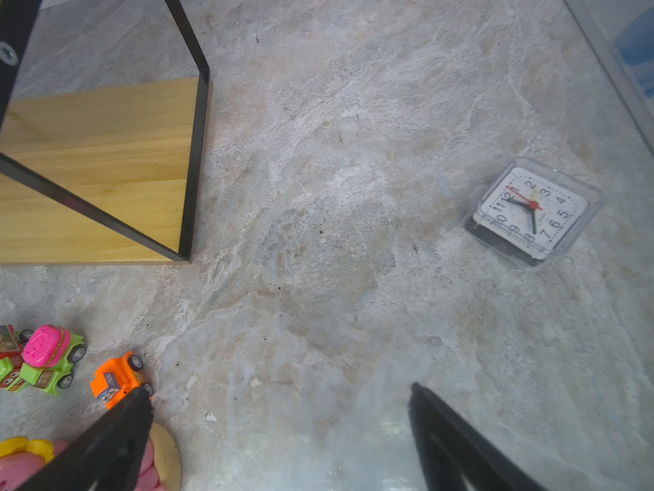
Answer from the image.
Need depth of pixel (530,360) from the camera. No need to be exact. Say it as you would aloud. -> Twenty-two centimetres.
How far is pixel (290,60) from where the picture was taken? No need to be exact. Say it as you would aloud. -> Thirty centimetres.
How far does pixel (325,374) lie from the point of view of this shot? No need to be exact. Say it as you would aloud. -> Twenty-one centimetres.
please estimate depth for pixel (466,466)
No need to be exact. Say it as you would aloud. -> Seven centimetres.
what is distance between pixel (530,360) and pixel (325,374)
No need to be exact. Say it as you would aloud. -> Fourteen centimetres.
Looking at this photo, what's the depth of pixel (545,359)? No need to be exact. Say it as you would aloud. -> Twenty-two centimetres.
How far does pixel (354,223) lie from the point of view of this shot? No need to be exact. Say it as you would aloud. -> Twenty-five centimetres.
If you stretched a string from pixel (559,241) straight to pixel (466,466), how long would it be? No need to be exact. Say it as you would aloud. -> Nineteen centimetres.
